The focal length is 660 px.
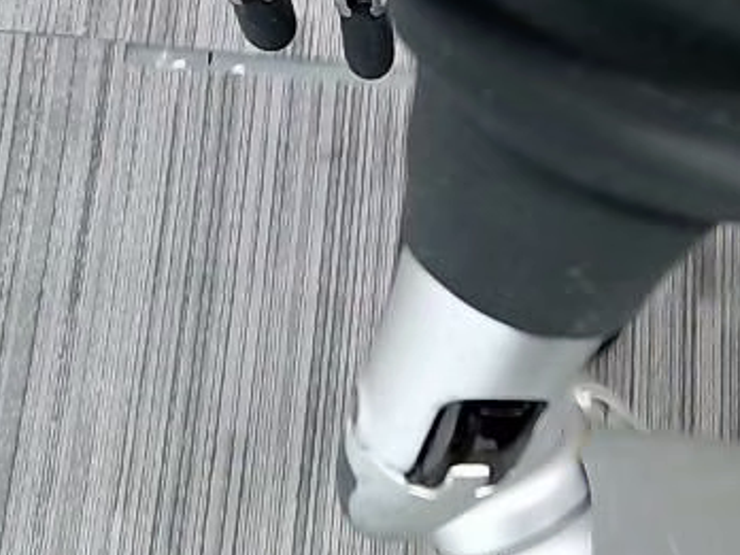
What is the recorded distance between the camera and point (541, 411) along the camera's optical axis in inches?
5.11

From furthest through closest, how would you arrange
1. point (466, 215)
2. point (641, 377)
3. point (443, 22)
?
point (641, 377)
point (466, 215)
point (443, 22)

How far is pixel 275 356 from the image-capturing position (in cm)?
59.3

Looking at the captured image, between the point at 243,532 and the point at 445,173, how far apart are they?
0.564m

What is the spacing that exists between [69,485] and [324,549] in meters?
0.220

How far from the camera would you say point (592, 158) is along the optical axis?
0.201 ft

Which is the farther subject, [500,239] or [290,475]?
[290,475]

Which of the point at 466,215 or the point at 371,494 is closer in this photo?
the point at 466,215

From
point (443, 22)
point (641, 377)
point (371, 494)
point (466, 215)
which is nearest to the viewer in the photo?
point (443, 22)

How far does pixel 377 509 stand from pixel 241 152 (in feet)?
1.617

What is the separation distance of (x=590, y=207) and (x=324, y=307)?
52.9cm

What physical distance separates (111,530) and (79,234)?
0.826ft

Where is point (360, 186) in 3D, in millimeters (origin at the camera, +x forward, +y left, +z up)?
(603, 8, 84)

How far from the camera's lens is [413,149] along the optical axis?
0.260 feet

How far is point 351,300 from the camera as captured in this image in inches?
23.42

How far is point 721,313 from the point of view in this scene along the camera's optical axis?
0.581 m

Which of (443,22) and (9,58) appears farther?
(9,58)

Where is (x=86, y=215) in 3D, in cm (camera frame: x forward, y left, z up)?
(60.9, 25.1, 5.6)

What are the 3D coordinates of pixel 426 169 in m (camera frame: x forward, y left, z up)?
(0.078, -0.007, 0.013)

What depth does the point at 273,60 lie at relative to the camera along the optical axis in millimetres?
615

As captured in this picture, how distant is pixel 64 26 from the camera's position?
62.5cm

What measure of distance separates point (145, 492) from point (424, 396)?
532 millimetres

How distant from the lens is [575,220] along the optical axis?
0.243 feet
